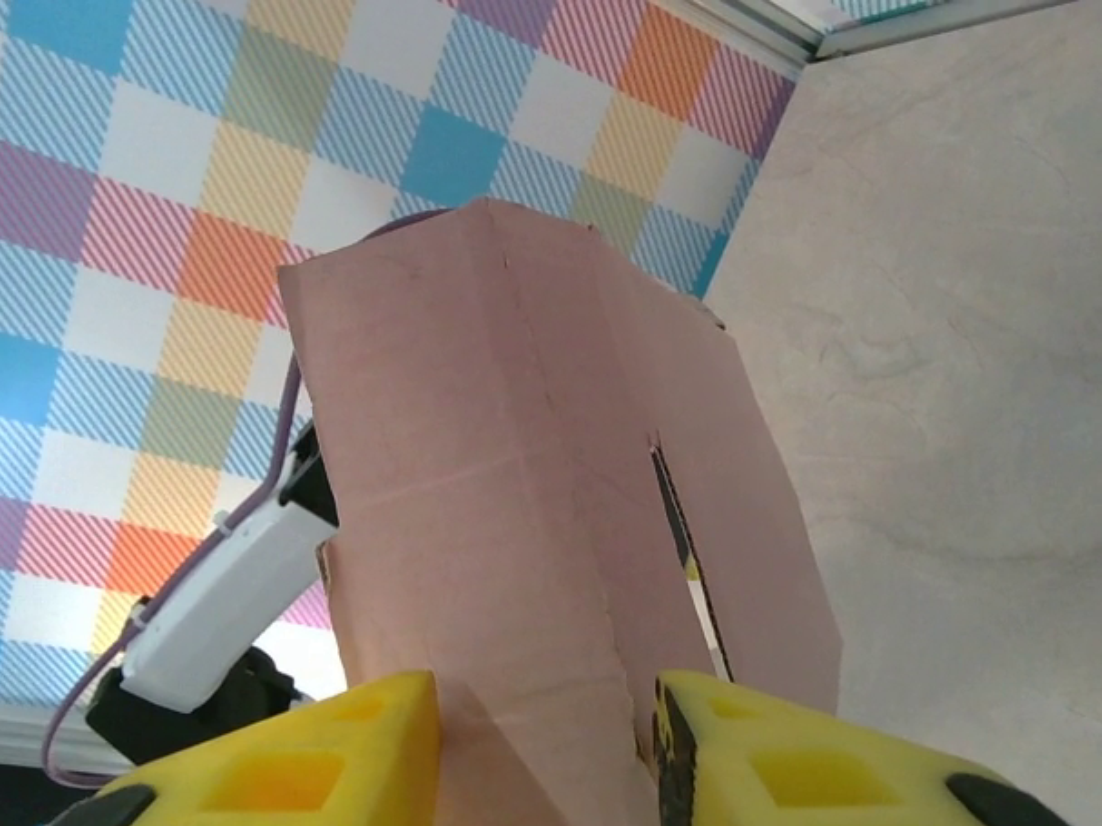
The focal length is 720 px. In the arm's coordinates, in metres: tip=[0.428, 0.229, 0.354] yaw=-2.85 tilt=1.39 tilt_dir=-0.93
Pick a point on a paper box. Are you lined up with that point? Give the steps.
Paper box: pixel (507, 382)
Spot straight below the gripper: (556, 709)
Gap right in the picture ≈ 0.015 m (as if seen from straight overhead; perspective puts the point's pixel left of the landing spot)
Gap up in the picture ≈ 0.040 m
Picture right, in the arm's axes = (cos(yaw), sin(yaw)) = (cos(-2.85), sin(-2.85)) = (-0.958, -0.287)
Picture up, in the arm's axes = (-sin(yaw), cos(yaw)) = (0.287, -0.958)
Move = gap right × picture right + gap up × picture up = 0.015 × (-0.958, -0.287) + 0.040 × (0.287, -0.958) = (-0.003, -0.043) m
Target = tip + move = (0.428, 0.229) + (-0.003, -0.043) = (0.425, 0.186) m
Length of the move = √((-0.003)² + (-0.043)²) = 0.043 m
Lined up (within 0.02 m)? 0.043 ≥ 0.02, so no
